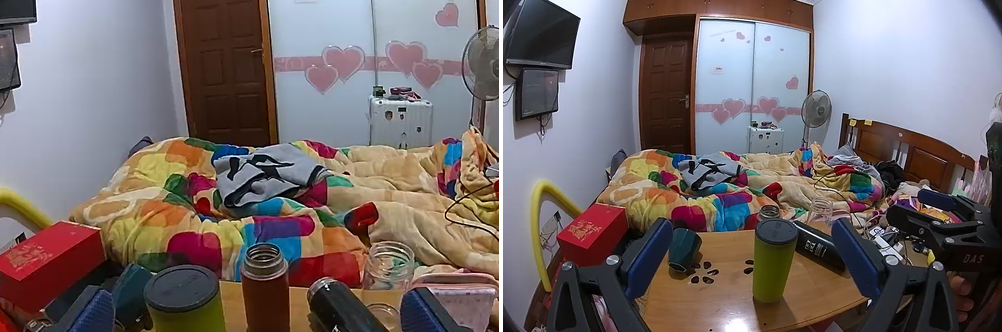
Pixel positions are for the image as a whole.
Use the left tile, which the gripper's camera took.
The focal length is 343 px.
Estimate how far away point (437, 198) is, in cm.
91.2
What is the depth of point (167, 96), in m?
2.964
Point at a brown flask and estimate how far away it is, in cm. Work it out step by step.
Position in the image: (265, 291)
Edges: (242, 292), (288, 290)
Size in the image = sqrt((288 - 242)**2 + (292 - 290)**2) = 46 px
Physical size ~ 5.9 cm
Depth = focal length * physical size / size in the image = 343 * 5.9 / 46 = 44.0 cm
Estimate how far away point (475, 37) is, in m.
1.416
